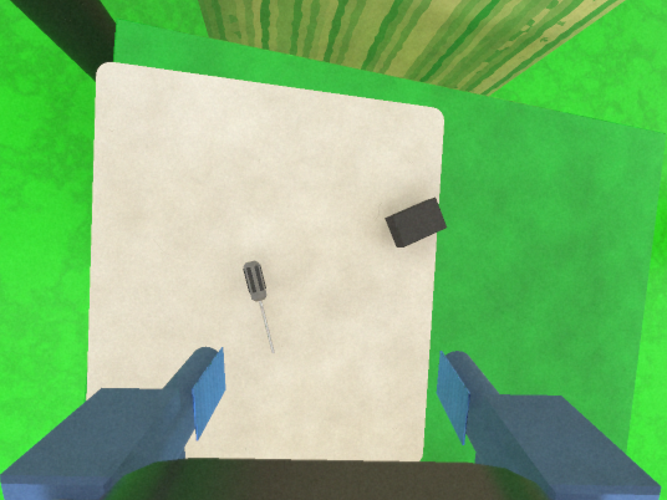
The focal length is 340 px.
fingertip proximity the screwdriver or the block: the screwdriver
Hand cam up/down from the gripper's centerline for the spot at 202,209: up
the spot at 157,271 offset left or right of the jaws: 177 mm to the left
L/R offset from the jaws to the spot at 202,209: 134 mm to the left
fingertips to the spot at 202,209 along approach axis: 229 mm
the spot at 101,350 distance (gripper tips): 308 mm
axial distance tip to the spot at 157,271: 210 mm
